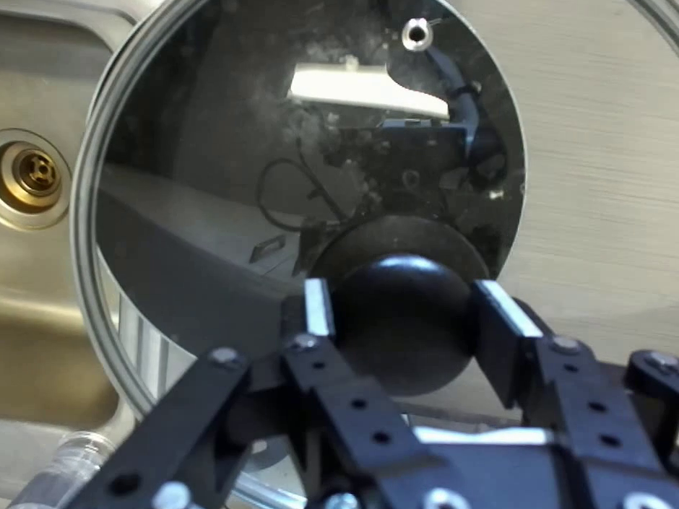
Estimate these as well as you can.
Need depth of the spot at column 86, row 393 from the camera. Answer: 54 centimeters.
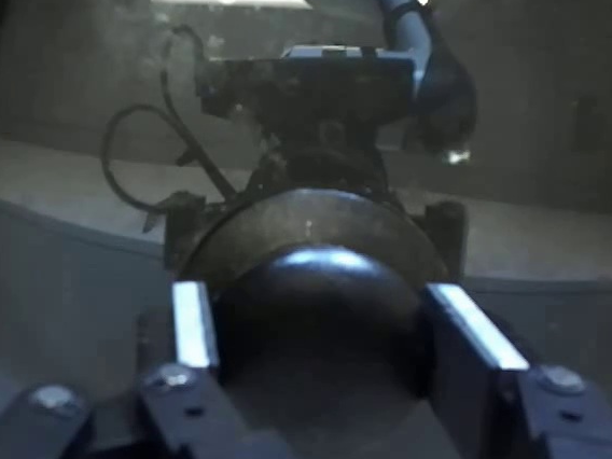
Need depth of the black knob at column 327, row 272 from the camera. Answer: 16 centimeters.
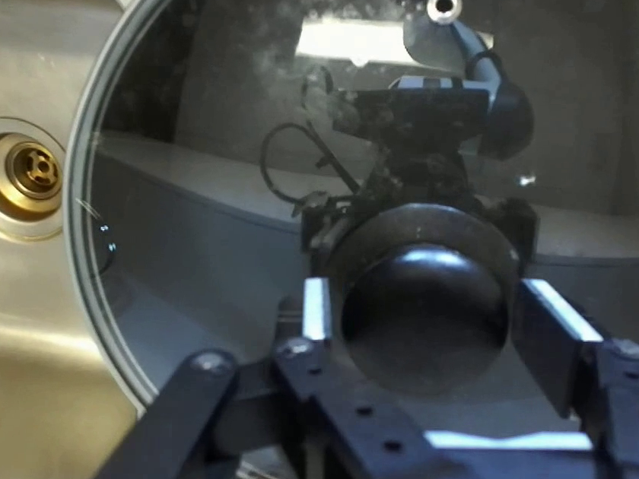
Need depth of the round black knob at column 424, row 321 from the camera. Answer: 16 centimeters.
